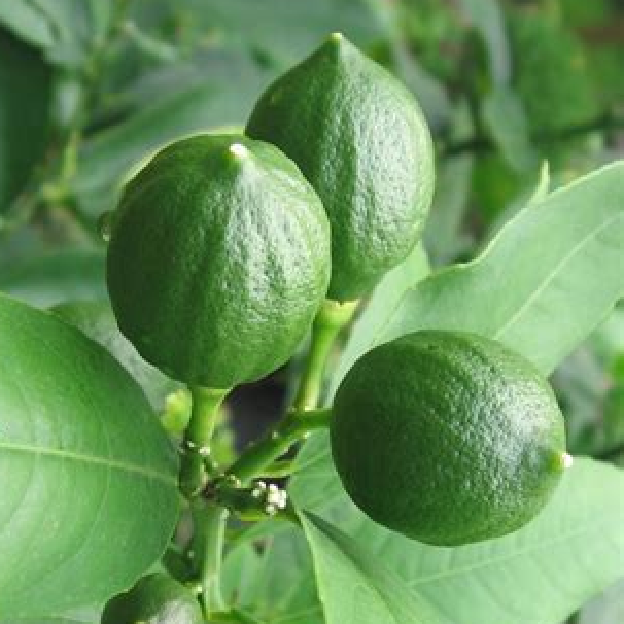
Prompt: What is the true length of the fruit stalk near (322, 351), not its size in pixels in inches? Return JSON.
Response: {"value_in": 0.8}

